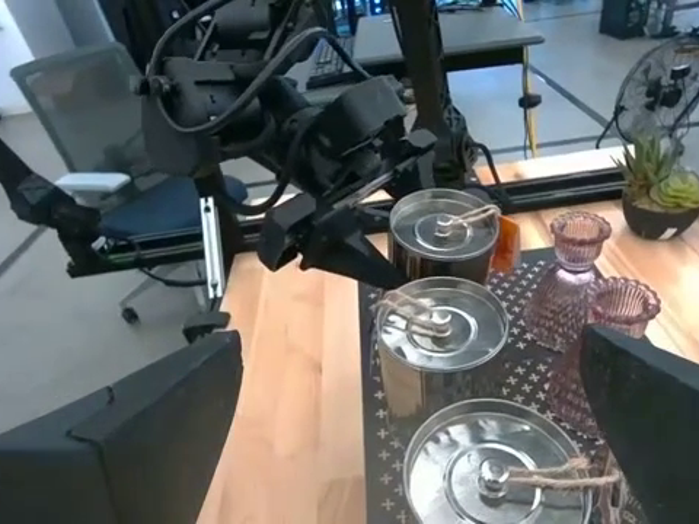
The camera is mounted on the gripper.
Query: Where along the depth axis is the spot at pixel [686, 98], counting from the camera? Answer in centimetres. Digits only.
Result: 250.6
Query: What's nearer the camera in this picture, the spot at pixel [487, 403] or the spot at pixel [557, 131]?
Result: spot at pixel [487, 403]
Query: Is the spot at pixel [299, 220] more than 21 cm from where the picture was taken?
Result: Yes.
Query: The spot at pixel [641, 312] and the spot at pixel [313, 240]: distance? Answer in centimetres. Digits only.
Result: 20.5
